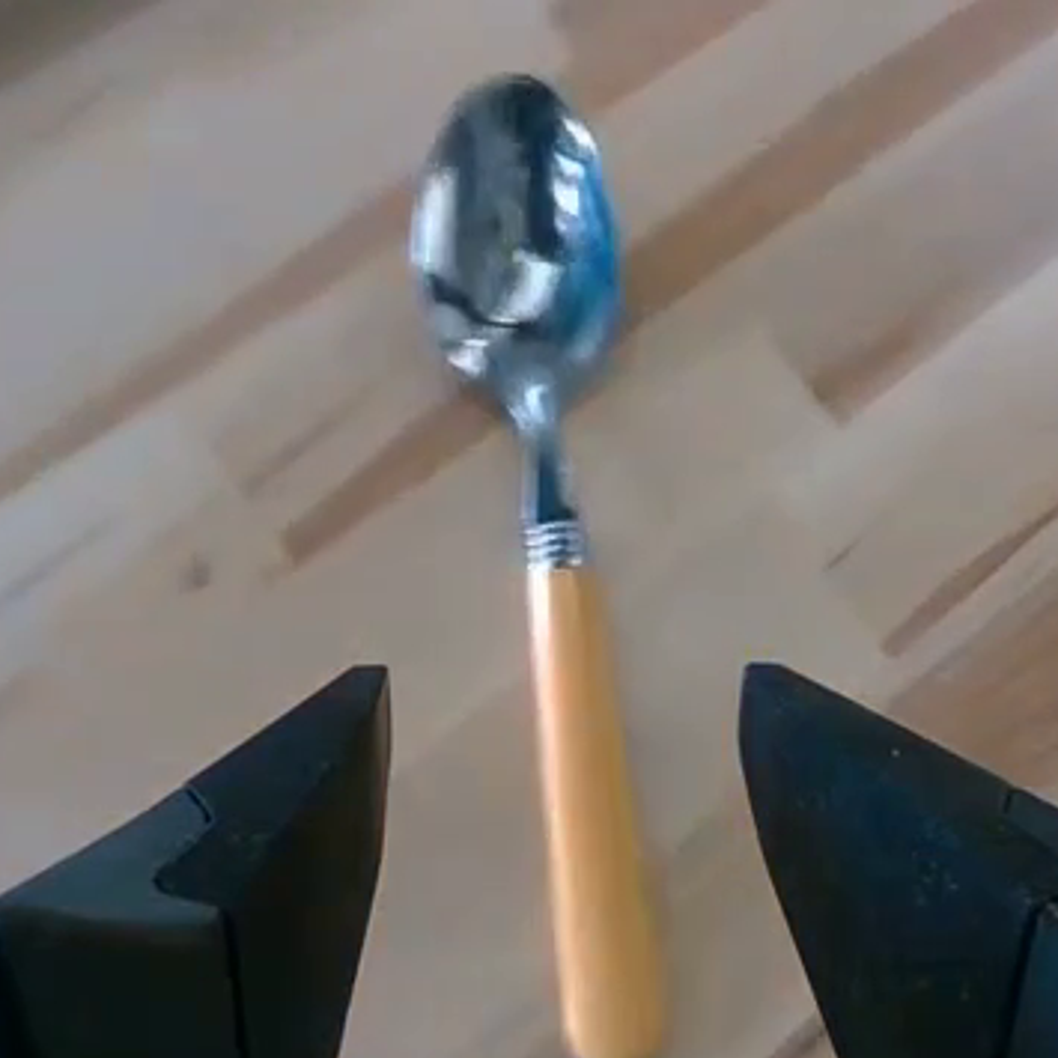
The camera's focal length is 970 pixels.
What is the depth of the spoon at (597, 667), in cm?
19.3
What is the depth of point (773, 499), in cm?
20.9
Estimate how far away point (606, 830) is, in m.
0.188
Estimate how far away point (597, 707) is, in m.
0.193
